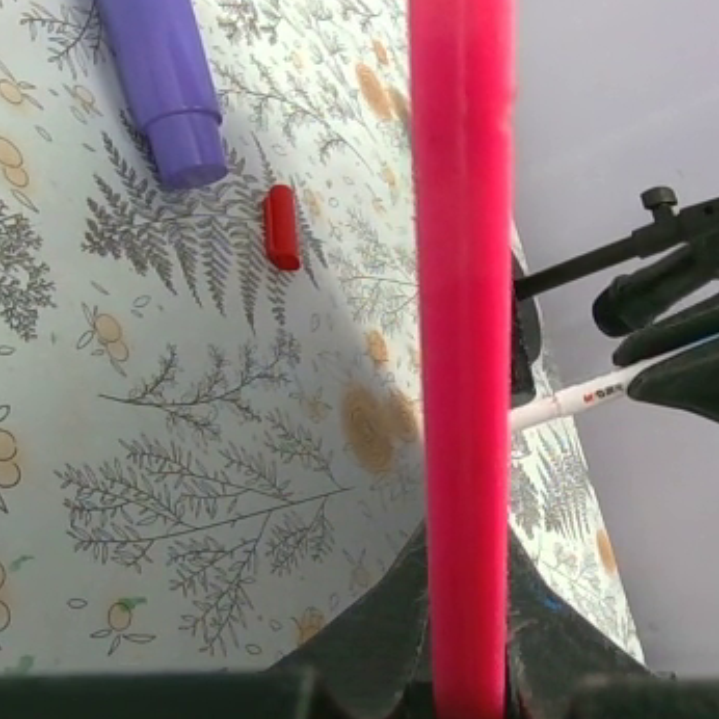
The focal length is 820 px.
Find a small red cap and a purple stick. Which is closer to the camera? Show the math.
Small red cap: at (279, 206), depth ≈ 37.0 cm
Purple stick: at (150, 23), depth ≈ 29.4 cm
Comparison: 29.4 < 37.0
Closer: purple stick
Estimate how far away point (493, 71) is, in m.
0.053
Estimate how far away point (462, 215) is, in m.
0.056
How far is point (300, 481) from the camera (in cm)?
33.5
